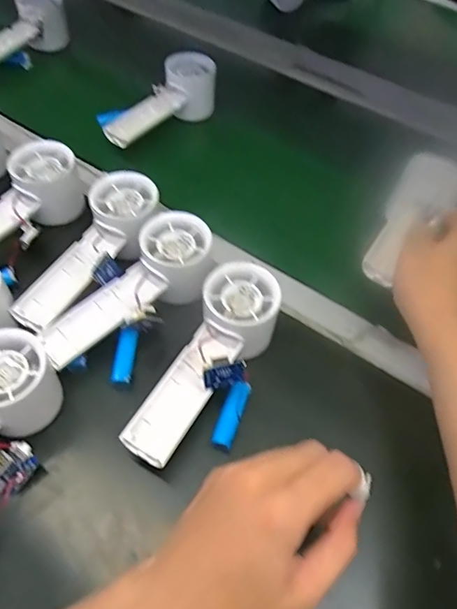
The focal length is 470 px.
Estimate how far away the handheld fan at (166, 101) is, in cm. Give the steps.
Edges: (207, 56), (121, 149)
Actual size ~ 14.6 cm
Apparent size = sqrt((207 - 121)**2 + (149 - 56)**2) = 127 px
Depth = focal length * actual size / apparent size = 470 * 14.6 / 127 = 54.0 cm
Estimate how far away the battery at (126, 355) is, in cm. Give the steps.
Edges: (129, 326), (119, 385)
Actual size ~ 4.6 cm
Apparent size = sqrt((129 - 119)**2 + (385 - 326)**2) = 60 px
Depth = focal length * actual size / apparent size = 470 * 4.6 / 60 = 36.0 cm
